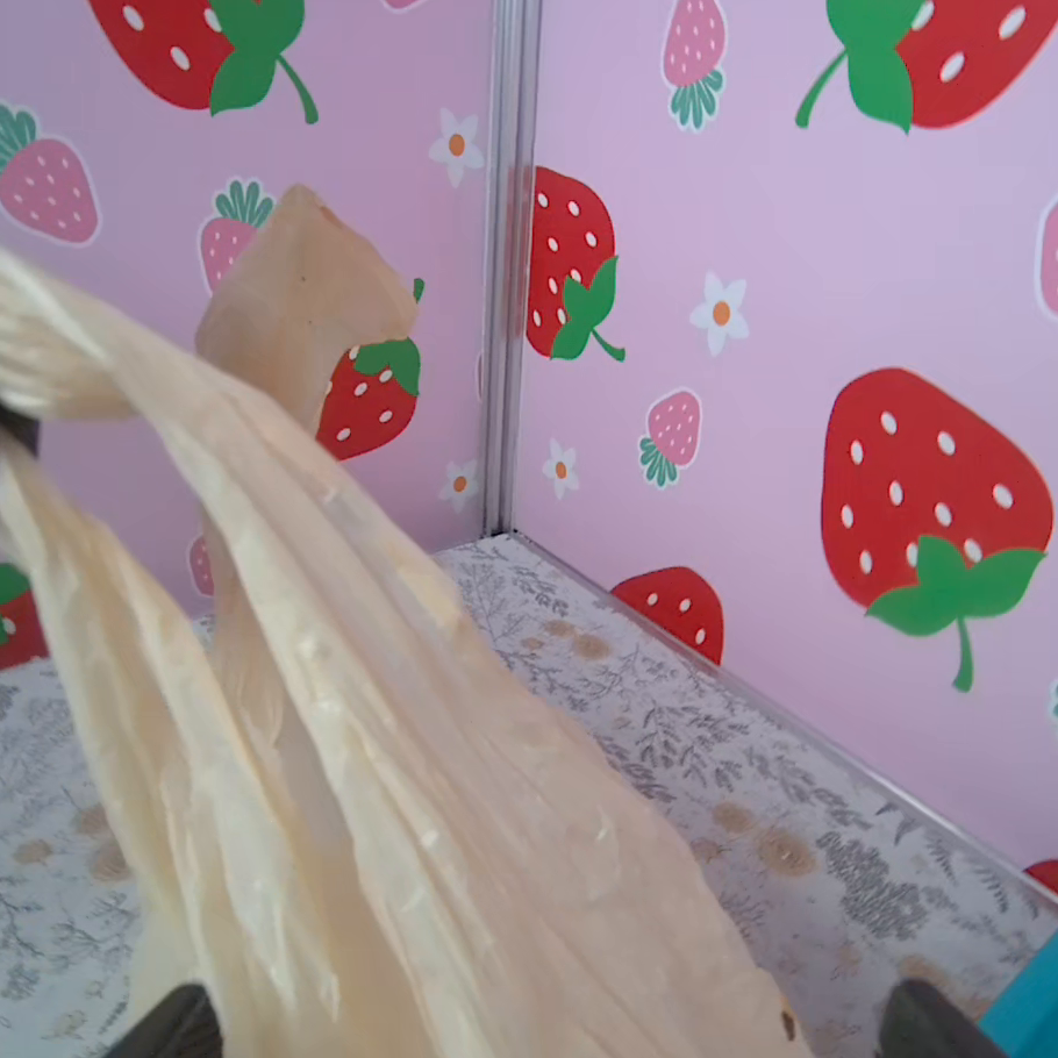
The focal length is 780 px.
Q1. Please work out how wide the red-orange strawberry at <933, 495> is. Roughly is fine.
A1. about 172 mm

